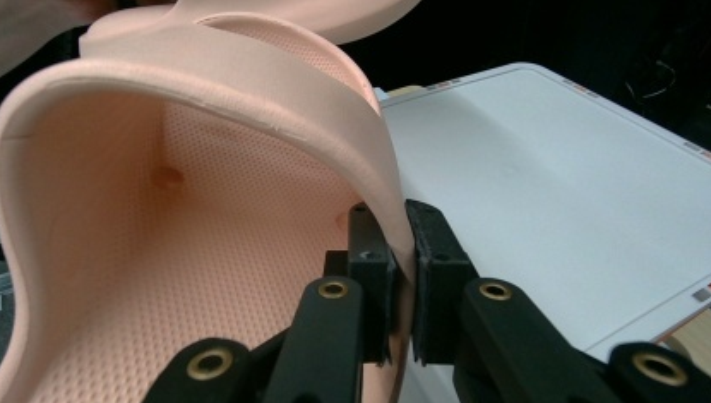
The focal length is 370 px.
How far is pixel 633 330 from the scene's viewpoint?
0.556 feet

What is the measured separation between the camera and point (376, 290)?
0.076 meters

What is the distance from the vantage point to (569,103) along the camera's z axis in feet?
1.014

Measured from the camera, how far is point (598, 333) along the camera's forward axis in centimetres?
17.0

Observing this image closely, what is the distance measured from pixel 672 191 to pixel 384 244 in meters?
0.247

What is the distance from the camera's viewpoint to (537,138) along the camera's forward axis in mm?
279

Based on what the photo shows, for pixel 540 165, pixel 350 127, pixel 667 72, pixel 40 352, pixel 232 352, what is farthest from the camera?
pixel 667 72

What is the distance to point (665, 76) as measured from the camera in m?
1.444

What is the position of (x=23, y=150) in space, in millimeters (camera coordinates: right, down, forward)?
(-72, -11, 80)

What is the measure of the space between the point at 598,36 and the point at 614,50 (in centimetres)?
7.0

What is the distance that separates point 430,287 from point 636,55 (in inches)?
61.05

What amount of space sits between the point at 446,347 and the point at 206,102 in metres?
0.068

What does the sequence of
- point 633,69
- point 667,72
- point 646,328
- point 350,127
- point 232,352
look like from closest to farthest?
1. point 232,352
2. point 350,127
3. point 646,328
4. point 633,69
5. point 667,72

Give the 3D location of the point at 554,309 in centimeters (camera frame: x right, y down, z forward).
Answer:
(9.7, 5.3, 18.1)

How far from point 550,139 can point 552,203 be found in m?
0.069

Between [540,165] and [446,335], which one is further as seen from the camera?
[540,165]

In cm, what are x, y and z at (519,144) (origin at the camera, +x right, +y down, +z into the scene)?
(12.2, -4.2, 27.5)

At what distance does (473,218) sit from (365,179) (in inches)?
6.60

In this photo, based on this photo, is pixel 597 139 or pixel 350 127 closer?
pixel 350 127

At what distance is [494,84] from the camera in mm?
335

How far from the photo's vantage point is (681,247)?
0.202m

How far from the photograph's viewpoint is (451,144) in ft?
0.913

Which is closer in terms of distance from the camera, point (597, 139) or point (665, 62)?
point (597, 139)
